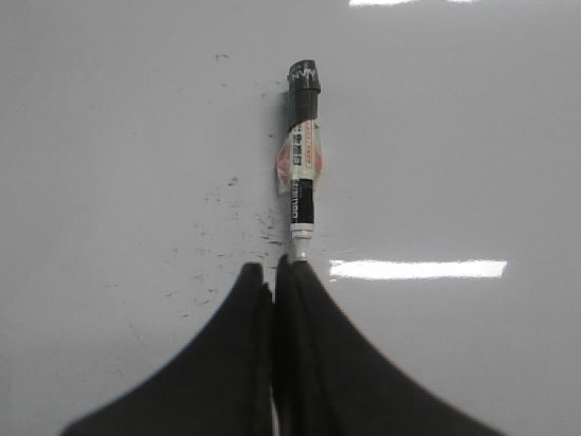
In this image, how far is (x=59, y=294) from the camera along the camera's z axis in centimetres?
33.9

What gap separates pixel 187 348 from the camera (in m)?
0.081

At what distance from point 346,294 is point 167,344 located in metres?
0.117

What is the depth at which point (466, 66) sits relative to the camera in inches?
14.13

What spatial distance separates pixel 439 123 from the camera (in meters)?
0.354

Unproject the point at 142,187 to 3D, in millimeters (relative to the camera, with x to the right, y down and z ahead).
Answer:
(-100, -20, 348)

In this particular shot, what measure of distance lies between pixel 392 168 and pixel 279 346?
259 millimetres

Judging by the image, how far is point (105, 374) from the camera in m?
0.331

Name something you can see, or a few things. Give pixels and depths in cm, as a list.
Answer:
- black marker (302,168): 32.3 cm

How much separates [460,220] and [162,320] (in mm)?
203

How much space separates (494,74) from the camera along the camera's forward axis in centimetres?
35.8

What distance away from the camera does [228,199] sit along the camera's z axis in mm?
347

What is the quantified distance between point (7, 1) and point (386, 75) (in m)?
0.277

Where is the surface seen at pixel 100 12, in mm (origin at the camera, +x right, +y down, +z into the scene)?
(-137, -148, 366)

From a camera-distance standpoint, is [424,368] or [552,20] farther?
[552,20]

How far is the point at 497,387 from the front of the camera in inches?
12.96

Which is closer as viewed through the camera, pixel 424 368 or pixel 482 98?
pixel 424 368

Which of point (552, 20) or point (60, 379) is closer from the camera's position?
point (60, 379)
